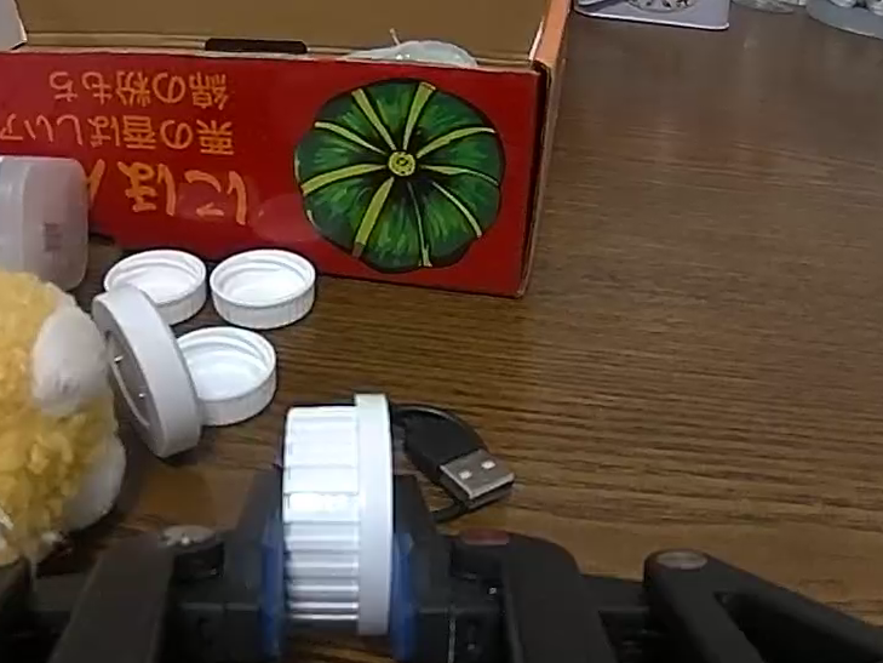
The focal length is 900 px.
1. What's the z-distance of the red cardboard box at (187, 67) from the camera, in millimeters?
About 249 mm.
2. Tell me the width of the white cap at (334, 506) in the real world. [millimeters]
About 14 mm.
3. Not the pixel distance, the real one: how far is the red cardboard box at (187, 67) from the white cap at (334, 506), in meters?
About 0.169 m.
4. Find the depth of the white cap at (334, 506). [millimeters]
About 112 mm.
